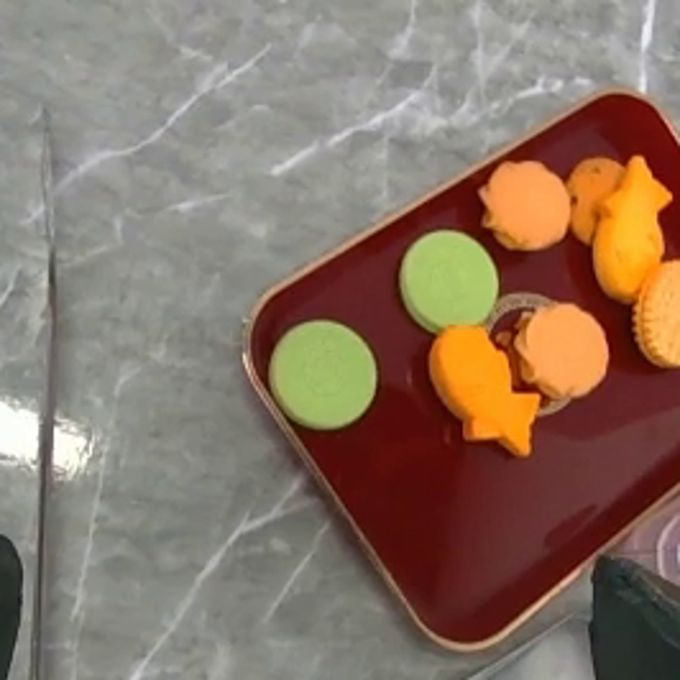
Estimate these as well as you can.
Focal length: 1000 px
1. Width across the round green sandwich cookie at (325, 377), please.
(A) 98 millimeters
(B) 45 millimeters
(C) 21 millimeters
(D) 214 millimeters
B
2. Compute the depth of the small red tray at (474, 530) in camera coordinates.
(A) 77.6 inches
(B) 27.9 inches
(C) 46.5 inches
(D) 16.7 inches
D
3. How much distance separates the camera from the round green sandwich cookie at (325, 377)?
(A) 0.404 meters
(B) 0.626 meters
A
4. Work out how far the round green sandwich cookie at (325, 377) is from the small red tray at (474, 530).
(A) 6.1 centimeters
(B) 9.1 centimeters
B
